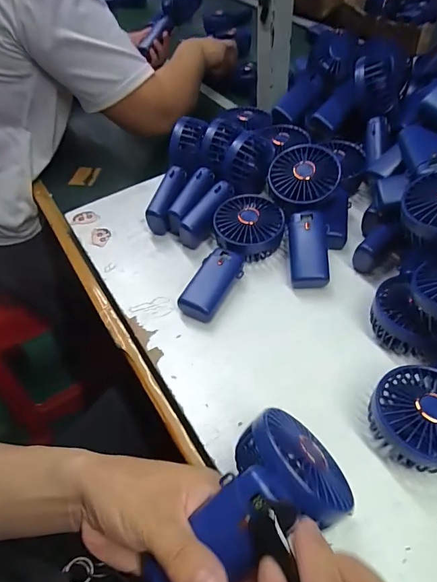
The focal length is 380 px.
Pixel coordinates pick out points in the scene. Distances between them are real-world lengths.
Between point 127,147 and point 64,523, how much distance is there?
0.623 metres

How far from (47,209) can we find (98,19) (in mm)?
290

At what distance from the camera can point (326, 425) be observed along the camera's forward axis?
1.138 ft

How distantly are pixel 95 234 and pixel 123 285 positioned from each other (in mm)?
111

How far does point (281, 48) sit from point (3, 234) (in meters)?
0.553

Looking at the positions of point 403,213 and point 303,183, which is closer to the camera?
point 403,213

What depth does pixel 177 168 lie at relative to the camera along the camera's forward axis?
534 mm

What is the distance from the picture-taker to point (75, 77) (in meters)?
0.600

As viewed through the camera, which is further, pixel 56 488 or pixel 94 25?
pixel 94 25

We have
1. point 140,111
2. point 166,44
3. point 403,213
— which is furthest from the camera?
point 166,44

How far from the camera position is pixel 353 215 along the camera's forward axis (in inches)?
20.90

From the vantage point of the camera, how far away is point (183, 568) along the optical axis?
17.8 centimetres

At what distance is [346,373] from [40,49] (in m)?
0.599

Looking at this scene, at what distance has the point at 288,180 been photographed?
1.592 ft

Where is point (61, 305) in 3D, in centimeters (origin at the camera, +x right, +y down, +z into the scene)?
(-41.5, 4.6, 100.4)

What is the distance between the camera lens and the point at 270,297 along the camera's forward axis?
1.477 ft

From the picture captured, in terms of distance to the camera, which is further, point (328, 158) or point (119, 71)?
point (119, 71)

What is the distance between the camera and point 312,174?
47.9cm

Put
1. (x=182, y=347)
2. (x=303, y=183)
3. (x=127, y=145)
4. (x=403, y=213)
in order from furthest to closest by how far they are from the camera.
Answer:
1. (x=127, y=145)
2. (x=303, y=183)
3. (x=182, y=347)
4. (x=403, y=213)

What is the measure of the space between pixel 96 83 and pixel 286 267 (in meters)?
0.404

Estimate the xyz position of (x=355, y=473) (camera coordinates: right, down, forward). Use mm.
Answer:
(118, 160, 316)

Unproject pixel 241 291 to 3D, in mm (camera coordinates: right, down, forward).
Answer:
(26, 4, 456)

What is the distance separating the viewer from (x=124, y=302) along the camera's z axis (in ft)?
1.486
